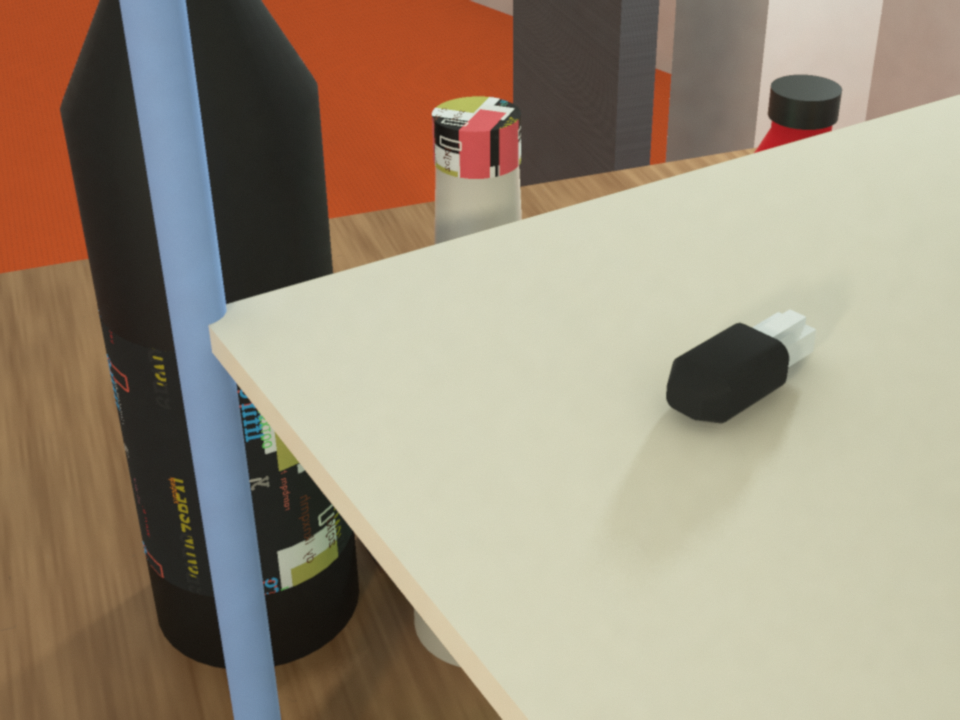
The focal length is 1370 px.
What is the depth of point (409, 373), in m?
0.345
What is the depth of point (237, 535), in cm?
40.6
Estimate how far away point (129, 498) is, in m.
0.660
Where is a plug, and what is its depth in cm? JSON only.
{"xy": [737, 367], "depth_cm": 32.1}
